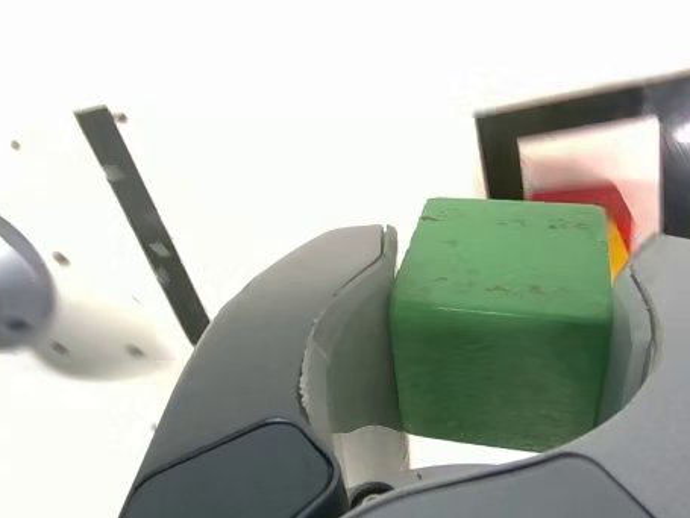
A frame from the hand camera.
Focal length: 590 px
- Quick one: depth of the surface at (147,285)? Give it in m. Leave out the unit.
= 0.351
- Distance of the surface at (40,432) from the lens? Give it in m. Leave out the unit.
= 0.436
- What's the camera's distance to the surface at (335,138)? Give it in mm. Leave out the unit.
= 286
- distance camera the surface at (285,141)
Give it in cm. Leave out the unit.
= 29.1
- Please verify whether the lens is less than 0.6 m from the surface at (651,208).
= yes
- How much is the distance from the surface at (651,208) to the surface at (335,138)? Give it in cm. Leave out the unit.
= 15.4
